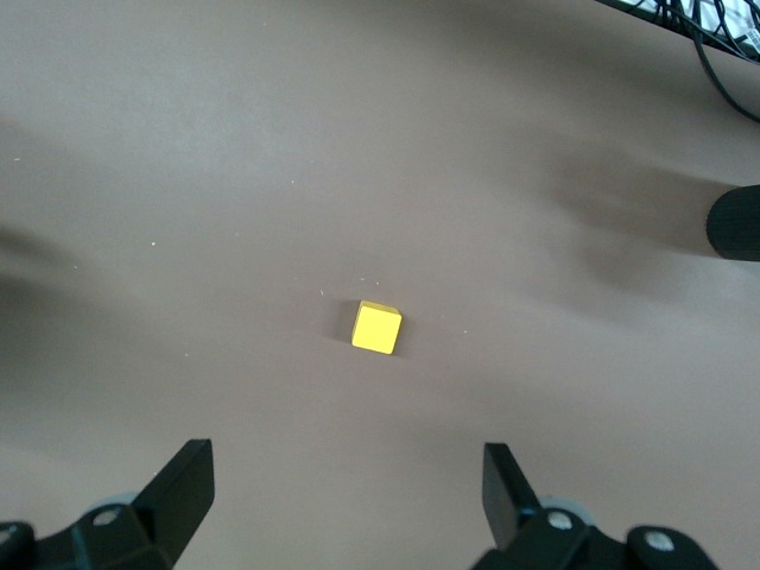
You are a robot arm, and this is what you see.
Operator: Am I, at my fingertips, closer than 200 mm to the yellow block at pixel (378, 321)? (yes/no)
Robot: no
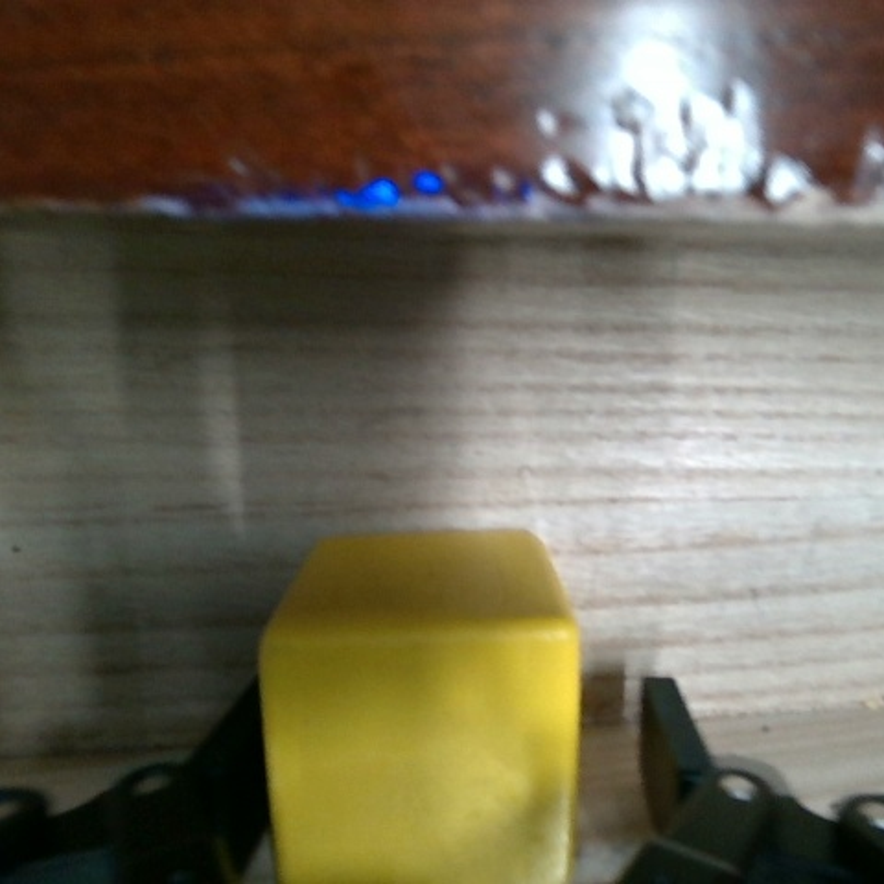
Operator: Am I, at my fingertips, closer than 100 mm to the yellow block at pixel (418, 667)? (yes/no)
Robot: yes
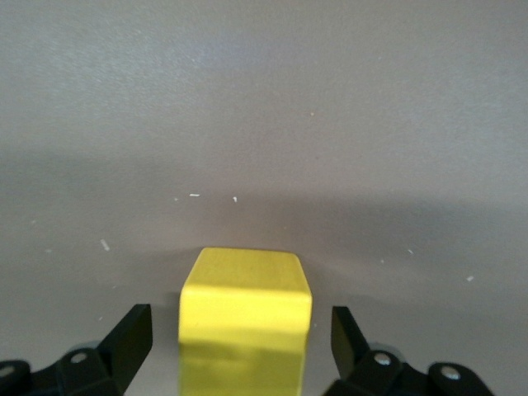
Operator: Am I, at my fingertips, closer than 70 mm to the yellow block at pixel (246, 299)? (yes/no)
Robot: yes
